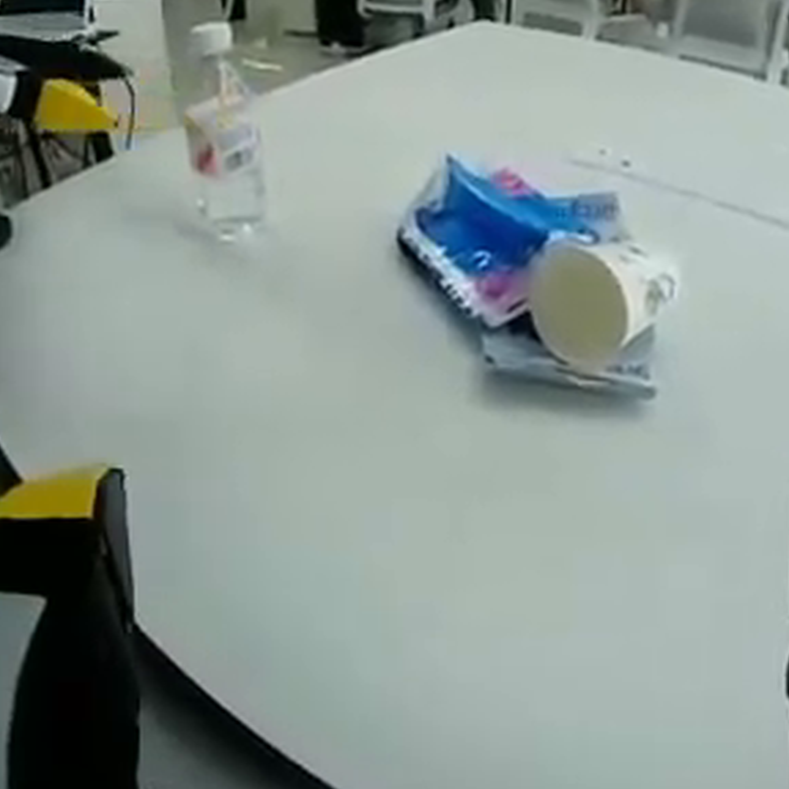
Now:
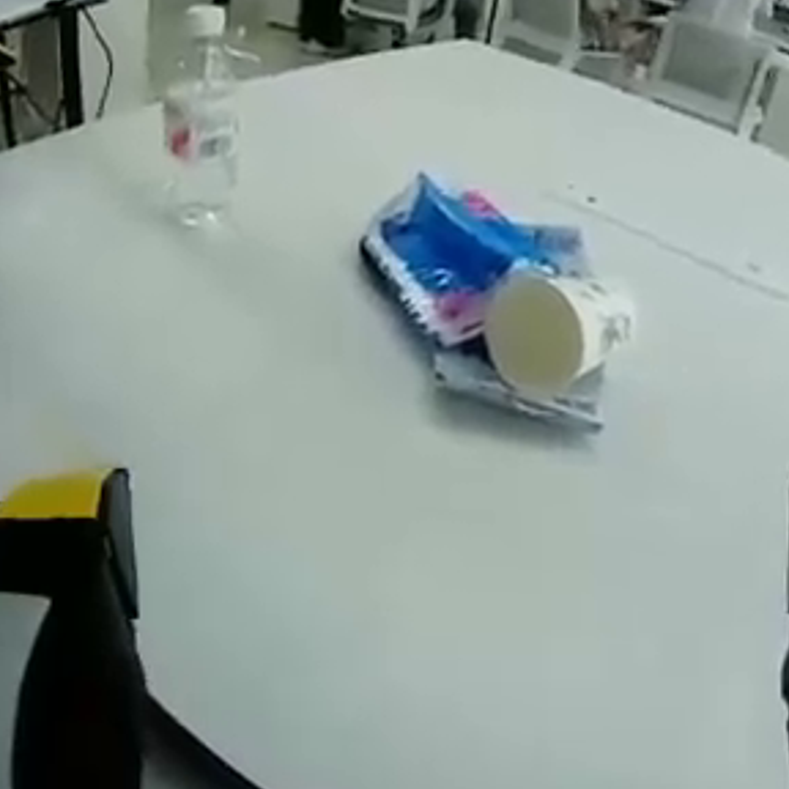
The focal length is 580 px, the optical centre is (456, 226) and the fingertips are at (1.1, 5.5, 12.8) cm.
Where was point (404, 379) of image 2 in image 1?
[451, 365]
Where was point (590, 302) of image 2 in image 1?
[631, 266]
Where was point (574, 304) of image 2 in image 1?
[614, 270]
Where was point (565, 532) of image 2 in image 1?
[625, 503]
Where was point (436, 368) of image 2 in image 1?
[485, 351]
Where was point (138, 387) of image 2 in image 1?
[186, 403]
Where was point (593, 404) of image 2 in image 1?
[645, 368]
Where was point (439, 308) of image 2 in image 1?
[481, 290]
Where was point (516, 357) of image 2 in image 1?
[562, 331]
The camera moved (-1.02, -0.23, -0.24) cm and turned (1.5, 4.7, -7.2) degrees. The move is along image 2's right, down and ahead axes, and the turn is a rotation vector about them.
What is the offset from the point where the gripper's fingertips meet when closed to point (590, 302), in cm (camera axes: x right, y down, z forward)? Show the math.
Match in image 1: (631, 266)
Lens distortion: too large to triangulate
Estimated depth: about 32.5 cm
Right of the camera: about 7.7 cm
Down from the camera: about 4.4 cm
From the fingertips = (right, down, depth) - fingertips = (7.7, 4.4, 32.5) - (1.1, 5.5, 12.8) = (6.6, -1.1, 19.7) cm
Would closing now pinch that exact spot? no
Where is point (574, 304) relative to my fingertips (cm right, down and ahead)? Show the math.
Match in image 1: (614, 270)
Lens distortion: too large to triangulate
Estimated depth: about 31.1 cm
Right of the camera = (x - centre x) * depth / focal length = (574 - 456) * 31.1 / 580 = 6.3 cm
Down from the camera = (y - centre y) * depth / focal length = (304 - 226) * 31.1 / 580 = 4.2 cm
From the fingertips = (right, down, depth) - fingertips = (6.3, 4.2, 31.1) - (1.1, 5.5, 12.8) = (5.2, -1.3, 18.3) cm
Would closing now pinch that exact spot? no
